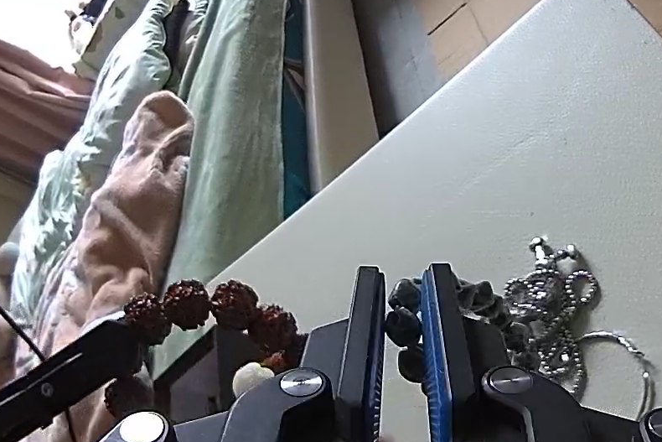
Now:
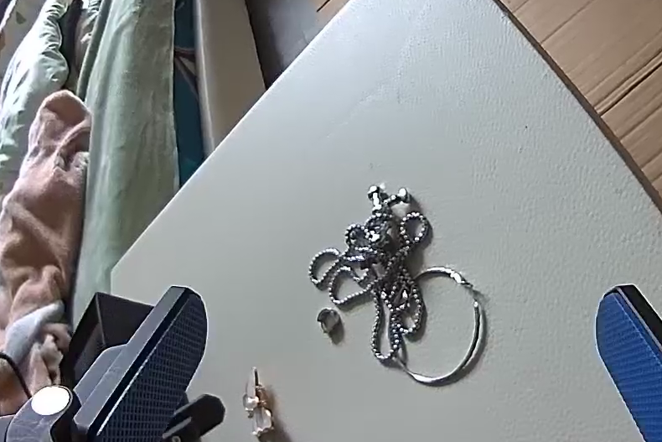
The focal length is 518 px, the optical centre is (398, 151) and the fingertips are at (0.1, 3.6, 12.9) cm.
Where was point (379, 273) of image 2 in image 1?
[538, 332]
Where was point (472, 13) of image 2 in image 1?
[648, 60]
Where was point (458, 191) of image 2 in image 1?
[631, 252]
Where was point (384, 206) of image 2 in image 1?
[549, 261]
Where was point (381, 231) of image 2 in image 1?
[546, 287]
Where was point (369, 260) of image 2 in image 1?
[529, 317]
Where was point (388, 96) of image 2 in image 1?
[552, 140]
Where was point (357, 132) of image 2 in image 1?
[515, 176]
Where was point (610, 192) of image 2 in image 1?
out of view
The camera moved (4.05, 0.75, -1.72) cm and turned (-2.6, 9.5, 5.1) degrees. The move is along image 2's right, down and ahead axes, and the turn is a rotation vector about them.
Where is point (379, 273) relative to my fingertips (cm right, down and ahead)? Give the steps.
Match in image 1: (538, 332)
Lens distortion: too large to triangulate
Depth ≈ 24.7 cm
Right of the camera = (x − centre x) × depth / focal length = (379 − 398) × 24.7 / 518 = -0.9 cm
Down from the camera = (y − centre y) × depth / focal length = (273 − 151) × 24.7 / 518 = 5.8 cm
From the fingertips = (right, down, depth) − fingertips = (-0.9, 5.8, 24.7) − (0.1, 3.6, 12.9) = (-1.0, 2.2, 11.8) cm
Is that point where the fingertips would close? no
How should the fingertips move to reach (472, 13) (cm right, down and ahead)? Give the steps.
Match in image 1: (648, 60)
Lens distortion: too large to triangulate
Depth ≈ 26.3 cm
Right of the camera ≈ 3.9 cm
Down from the camera ≈ -7.3 cm
From the fingertips = (right, down, depth) − fingertips = (3.9, -7.3, 26.3) − (0.1, 3.6, 12.9) = (3.8, -10.9, 13.4) cm
Is that point where the fingertips would close? no
